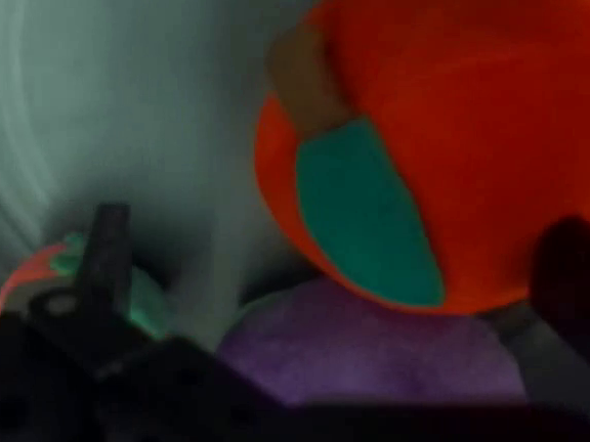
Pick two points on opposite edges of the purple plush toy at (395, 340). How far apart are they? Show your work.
Actual span ~ 7.2 cm
Endpoints: (221, 342), (499, 340)
Span in the image = sqrt((499 - 221)**2 + (342 - 340)**2) = 278 px
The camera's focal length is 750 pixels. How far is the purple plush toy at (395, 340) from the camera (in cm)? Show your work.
Distance = focal length * actual span / span in the image = 750 * 7.2 / 278 = 19.4 cm
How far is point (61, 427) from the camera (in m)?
0.118
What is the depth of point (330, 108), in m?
0.143
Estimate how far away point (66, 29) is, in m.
0.209
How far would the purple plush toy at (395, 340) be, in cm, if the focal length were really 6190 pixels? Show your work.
Distance = focal length * actual span / span in the image = 6190 * 7.2 / 278 = 160.3 cm
